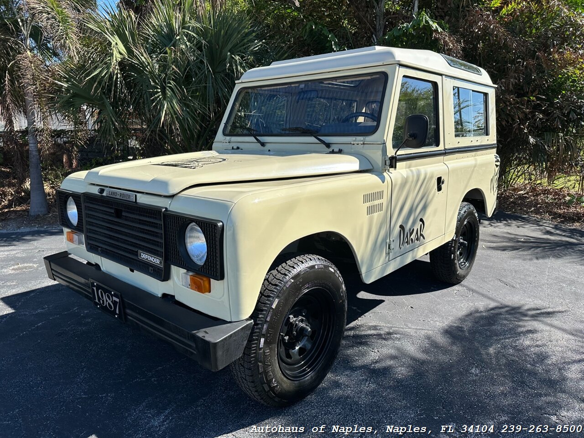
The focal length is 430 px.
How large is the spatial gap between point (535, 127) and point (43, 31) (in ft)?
30.1

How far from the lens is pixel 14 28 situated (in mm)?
7547

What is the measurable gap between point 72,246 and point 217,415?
5.48ft

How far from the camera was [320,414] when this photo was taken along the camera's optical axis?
2.62 metres

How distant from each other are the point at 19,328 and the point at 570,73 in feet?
30.0

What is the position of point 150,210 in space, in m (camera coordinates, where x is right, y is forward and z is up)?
(-0.80, 2.45, 0.05)

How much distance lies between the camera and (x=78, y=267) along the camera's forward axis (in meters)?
3.03

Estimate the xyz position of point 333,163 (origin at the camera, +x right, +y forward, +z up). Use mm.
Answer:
(286, 2988, 387)

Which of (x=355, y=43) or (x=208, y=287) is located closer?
(x=208, y=287)

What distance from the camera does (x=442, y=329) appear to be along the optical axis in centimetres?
368

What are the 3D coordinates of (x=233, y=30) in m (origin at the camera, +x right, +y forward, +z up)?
(-0.93, 6.92, 3.02)

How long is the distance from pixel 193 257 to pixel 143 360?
1.37m

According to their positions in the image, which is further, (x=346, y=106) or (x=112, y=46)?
(x=112, y=46)

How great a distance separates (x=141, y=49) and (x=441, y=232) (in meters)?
5.26

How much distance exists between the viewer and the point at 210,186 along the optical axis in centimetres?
249

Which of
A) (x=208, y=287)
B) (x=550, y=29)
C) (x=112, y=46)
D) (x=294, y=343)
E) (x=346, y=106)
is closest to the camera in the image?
(x=208, y=287)

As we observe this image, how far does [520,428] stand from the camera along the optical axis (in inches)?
98.3

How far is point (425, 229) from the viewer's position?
374 cm

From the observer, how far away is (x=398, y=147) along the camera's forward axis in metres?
3.31

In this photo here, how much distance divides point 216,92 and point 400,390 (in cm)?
547

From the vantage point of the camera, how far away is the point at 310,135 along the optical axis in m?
3.50

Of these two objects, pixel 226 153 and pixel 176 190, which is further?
pixel 226 153

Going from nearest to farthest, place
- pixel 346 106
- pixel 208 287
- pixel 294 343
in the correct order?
pixel 208 287, pixel 294 343, pixel 346 106
